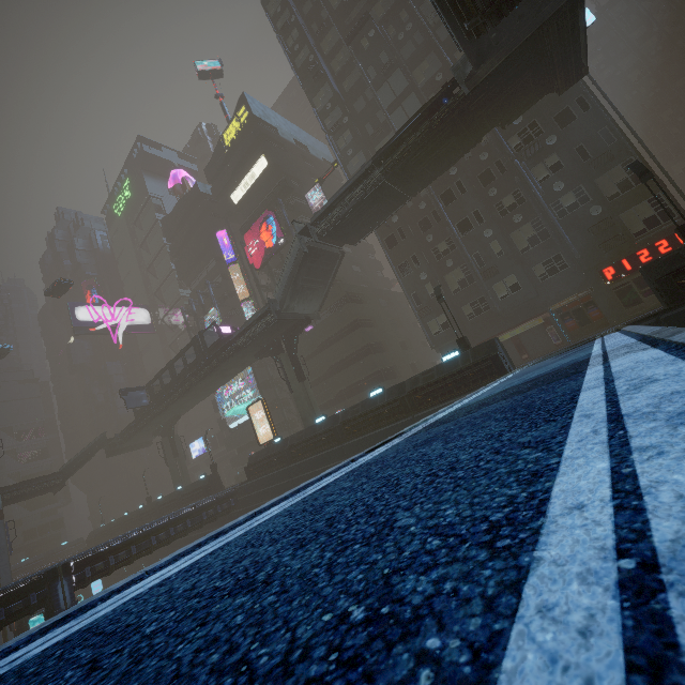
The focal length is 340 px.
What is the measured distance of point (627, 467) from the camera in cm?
114

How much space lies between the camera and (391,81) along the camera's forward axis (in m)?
31.0

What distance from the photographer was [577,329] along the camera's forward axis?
24.7 metres

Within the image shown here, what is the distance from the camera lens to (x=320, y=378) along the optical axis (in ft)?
132

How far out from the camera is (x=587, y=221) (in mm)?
22797

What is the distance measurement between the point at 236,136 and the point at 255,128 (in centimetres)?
391

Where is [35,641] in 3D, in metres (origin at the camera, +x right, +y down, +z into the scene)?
(-2.06, 2.01, 2.30)

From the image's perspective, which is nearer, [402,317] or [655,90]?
[402,317]

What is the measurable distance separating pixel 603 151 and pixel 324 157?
40.9 m

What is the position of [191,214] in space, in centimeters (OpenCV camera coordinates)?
(-2425, -2048, 5484)

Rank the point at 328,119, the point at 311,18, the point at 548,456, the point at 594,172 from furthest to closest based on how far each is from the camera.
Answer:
1. the point at 311,18
2. the point at 328,119
3. the point at 594,172
4. the point at 548,456

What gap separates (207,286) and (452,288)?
34412 mm

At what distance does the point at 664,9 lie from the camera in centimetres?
5375

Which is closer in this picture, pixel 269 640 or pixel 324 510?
pixel 269 640

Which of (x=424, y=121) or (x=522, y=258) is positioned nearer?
(x=424, y=121)

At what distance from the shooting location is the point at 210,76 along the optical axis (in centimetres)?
5019

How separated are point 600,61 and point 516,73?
64.5 meters

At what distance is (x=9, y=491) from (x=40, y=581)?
26.5m

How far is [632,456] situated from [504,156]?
105 ft

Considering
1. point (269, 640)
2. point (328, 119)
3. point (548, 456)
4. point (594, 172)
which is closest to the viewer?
point (269, 640)

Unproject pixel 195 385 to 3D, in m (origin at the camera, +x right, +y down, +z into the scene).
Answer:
(-15.75, 4.64, 36.66)

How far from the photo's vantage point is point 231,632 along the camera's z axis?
1171mm

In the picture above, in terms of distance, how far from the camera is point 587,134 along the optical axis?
23.8 metres
